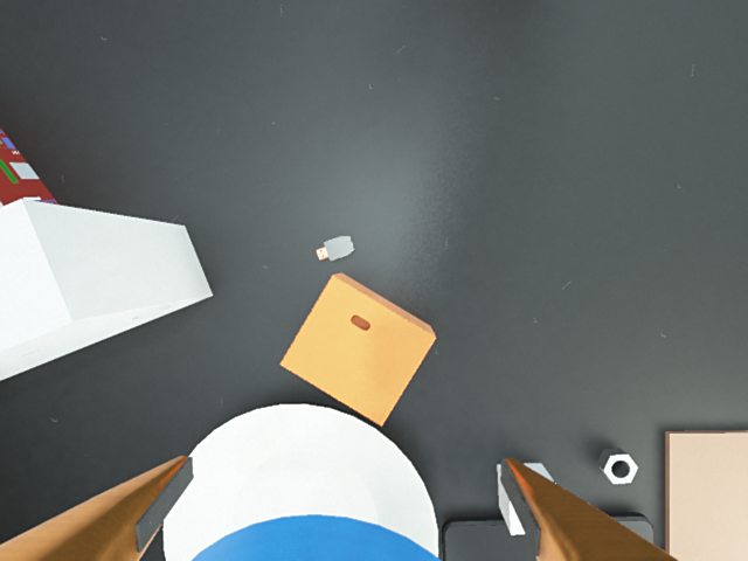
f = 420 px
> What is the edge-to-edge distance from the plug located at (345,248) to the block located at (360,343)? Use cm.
1.0
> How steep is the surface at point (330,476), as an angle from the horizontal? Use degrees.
0
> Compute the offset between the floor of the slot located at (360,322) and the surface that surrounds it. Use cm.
1.2
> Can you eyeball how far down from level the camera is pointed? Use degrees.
86
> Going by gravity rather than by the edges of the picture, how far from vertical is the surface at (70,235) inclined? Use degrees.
0
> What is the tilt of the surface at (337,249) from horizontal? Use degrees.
1
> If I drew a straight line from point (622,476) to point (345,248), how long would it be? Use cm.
24.2
